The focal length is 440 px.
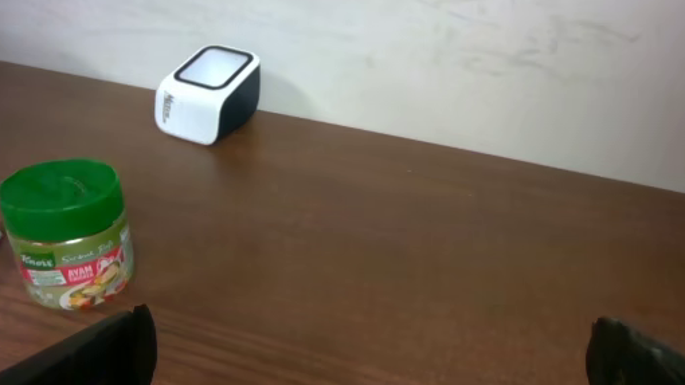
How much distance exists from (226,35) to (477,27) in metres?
0.34

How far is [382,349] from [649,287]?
0.919ft

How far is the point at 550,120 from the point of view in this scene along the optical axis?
577mm

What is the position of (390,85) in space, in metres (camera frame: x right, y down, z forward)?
(0.067, -0.149, 0.596)

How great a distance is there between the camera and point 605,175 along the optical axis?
0.60 meters

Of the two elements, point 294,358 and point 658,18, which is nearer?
point 294,358

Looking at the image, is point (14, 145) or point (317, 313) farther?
point (14, 145)

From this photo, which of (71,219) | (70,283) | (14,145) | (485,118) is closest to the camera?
(71,219)

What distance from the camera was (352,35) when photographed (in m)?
0.57

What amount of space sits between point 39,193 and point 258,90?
0.35 meters

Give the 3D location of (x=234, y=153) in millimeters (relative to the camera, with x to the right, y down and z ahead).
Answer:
(-128, -47, 525)

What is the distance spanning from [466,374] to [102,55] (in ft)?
2.18

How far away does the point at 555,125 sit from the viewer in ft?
1.90

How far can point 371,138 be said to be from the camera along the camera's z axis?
2.009ft

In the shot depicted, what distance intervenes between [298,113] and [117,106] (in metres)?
0.25

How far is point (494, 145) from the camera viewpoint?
2.003 feet

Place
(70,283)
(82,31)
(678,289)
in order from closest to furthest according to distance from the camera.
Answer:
(70,283) < (678,289) < (82,31)

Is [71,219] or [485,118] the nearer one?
[71,219]

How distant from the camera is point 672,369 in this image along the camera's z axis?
0.07 m

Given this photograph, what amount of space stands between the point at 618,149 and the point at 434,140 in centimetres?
25.1

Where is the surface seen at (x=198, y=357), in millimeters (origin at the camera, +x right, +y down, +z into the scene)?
(-92, 106, 285)

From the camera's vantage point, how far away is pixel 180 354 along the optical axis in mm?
285

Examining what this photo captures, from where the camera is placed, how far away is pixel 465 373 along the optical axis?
296mm
